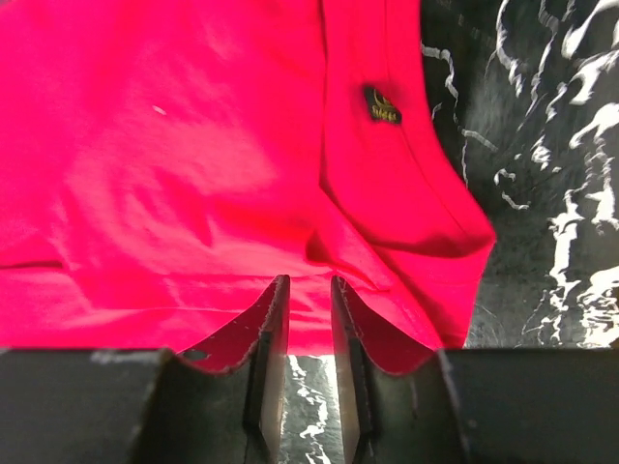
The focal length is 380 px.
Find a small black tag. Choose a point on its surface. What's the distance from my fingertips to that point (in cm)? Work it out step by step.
Where the fingertips would meet: pixel (308, 285), depth: about 14.9 cm
Small black tag: pixel (383, 104), depth: about 15.7 cm
Forward = object depth - fingertip depth = 15.7 - 14.9 = 0.8 cm
Right of the fingertips: about 3.1 cm
Down from the fingertips: about -7.4 cm
Distance = sqrt(forward^2 + right^2 + down^2) = sqrt(0.8^2 + 3.1^2 + (-7.4)^2) = 8.1 cm
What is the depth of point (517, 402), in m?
0.03
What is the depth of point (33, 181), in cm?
23.1
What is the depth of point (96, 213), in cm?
22.6
